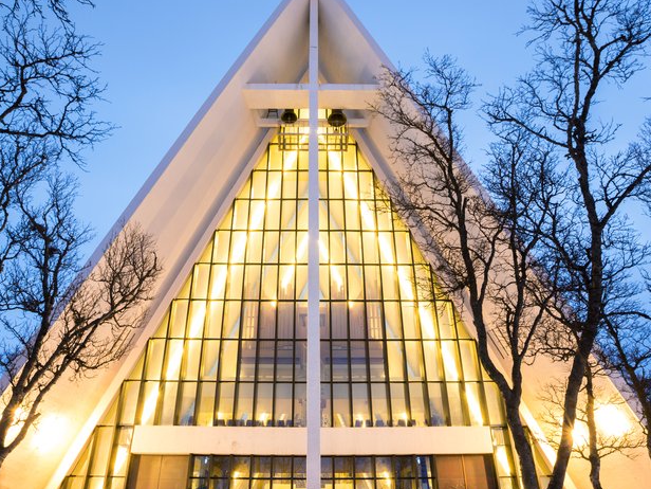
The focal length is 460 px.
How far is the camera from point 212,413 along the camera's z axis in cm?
1886

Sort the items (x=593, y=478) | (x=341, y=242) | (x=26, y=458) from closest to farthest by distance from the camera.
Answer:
(x=593, y=478), (x=26, y=458), (x=341, y=242)

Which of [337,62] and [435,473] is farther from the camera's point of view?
[337,62]

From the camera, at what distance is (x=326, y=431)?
1742 cm

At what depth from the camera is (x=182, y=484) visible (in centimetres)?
1739

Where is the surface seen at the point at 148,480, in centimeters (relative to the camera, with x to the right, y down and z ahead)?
(-677, 894, 1739)

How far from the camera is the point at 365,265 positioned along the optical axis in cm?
2293

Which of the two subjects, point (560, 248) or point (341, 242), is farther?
point (341, 242)

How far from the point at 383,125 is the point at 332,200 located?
4752 mm

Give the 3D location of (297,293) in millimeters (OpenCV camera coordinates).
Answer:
(-1394, 2365, 22330)

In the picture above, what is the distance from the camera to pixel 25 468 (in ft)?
49.1

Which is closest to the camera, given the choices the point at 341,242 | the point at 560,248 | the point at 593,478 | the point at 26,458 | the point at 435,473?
the point at 560,248

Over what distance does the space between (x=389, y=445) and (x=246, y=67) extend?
54.4 ft

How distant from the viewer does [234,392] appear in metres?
19.5

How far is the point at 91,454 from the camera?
1786cm

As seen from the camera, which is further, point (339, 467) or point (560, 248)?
point (339, 467)

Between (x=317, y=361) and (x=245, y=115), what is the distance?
1288cm

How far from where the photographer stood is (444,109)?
8.16 m

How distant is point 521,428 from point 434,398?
44.4ft

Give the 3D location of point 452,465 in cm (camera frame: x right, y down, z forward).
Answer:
(484, 841, 1769)

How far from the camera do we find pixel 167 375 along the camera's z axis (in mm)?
19635

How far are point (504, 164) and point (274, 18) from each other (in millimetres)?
16583

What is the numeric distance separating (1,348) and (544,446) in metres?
19.7
